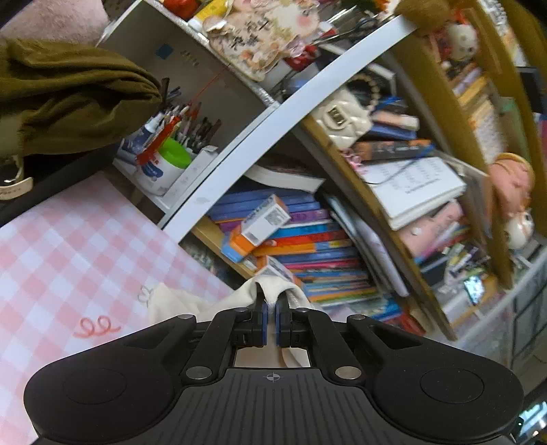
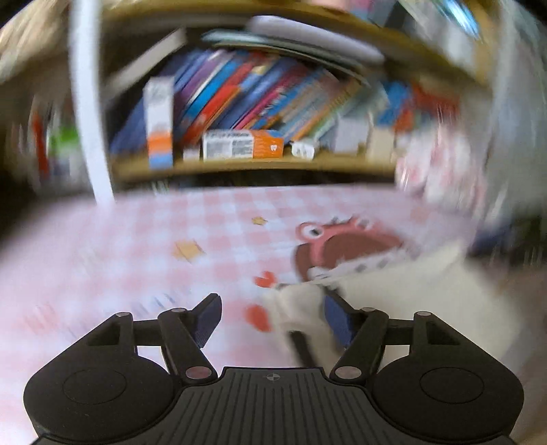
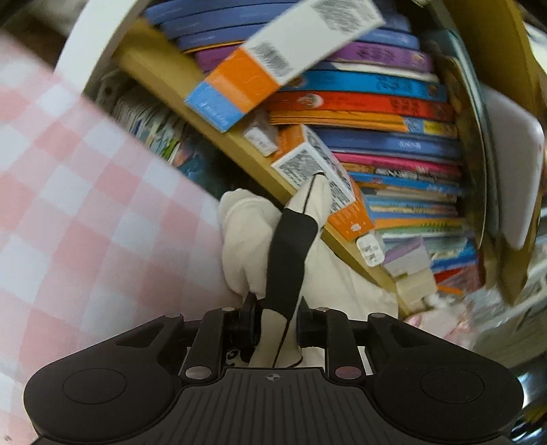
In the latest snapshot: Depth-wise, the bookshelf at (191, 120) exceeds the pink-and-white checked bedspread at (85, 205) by 6.0 cm.
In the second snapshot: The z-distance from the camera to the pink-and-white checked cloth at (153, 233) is 30.8 cm.
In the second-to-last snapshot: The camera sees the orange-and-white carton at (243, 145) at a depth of 41.8 cm.
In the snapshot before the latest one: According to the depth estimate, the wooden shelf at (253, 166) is 43.0 cm from the camera.
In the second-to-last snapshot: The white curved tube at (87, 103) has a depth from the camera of 26.8 cm.
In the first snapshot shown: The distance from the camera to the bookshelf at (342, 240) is 57.7 cm.
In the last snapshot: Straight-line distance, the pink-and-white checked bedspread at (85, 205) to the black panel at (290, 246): 11.6 cm.
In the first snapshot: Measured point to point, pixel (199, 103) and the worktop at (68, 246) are 45.9 cm apart.
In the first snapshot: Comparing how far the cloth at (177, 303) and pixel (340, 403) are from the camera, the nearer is pixel (340, 403).
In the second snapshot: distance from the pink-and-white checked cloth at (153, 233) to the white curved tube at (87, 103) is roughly 23.5 cm
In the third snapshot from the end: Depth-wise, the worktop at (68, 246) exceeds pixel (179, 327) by 16.2 cm.
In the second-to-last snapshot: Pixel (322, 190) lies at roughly 43.7 cm from the camera.
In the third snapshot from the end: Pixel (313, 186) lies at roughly 48.2 cm from the camera.
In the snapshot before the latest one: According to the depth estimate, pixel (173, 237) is 30.5 cm from the camera.
